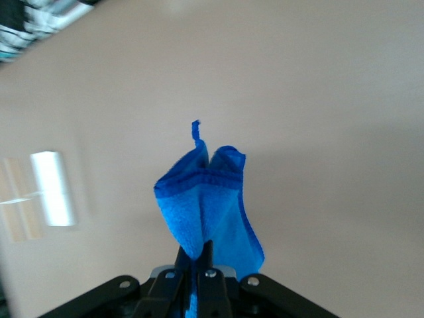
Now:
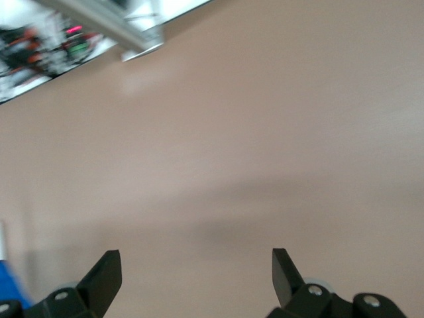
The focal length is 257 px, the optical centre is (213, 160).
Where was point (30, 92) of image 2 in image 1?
[72, 21]
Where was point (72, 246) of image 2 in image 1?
[125, 166]
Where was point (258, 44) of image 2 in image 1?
out of view
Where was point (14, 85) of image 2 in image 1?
[56, 14]
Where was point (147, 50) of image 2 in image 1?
out of view
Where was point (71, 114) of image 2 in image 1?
[117, 40]
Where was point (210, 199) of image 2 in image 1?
[260, 110]
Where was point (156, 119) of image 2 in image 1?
[205, 36]
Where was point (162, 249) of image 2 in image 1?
hidden
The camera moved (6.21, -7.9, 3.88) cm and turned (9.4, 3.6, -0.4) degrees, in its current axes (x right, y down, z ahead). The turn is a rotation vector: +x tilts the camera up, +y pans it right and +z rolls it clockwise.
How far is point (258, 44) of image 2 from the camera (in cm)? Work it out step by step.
Match in image 1: out of view, so can't triangulate
Depth by eye ~ 40.1 cm
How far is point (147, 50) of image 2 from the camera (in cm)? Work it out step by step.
Match in image 1: out of view, so can't triangulate
Depth by eye ~ 48.5 cm
